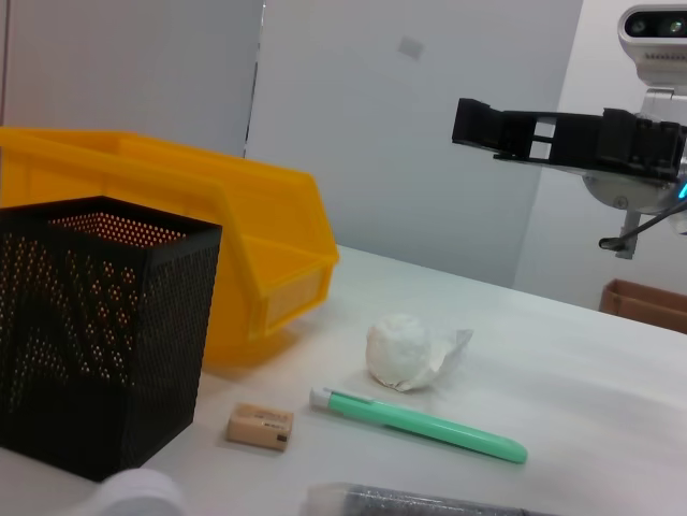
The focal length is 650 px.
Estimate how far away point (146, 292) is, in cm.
26.9
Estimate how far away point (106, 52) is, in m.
0.61
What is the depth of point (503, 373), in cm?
50.0
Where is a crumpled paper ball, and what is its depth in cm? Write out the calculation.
Position in the image: (405, 353)
Edge pixels: (366, 344), (449, 364)
Size in pixels = √((449 - 366)² + (364 - 344)²) = 85 px
True size ≈ 5.6 cm
Depth = focal length · true size / size in pixels = 650 · 5.6 / 85 = 42.8 cm
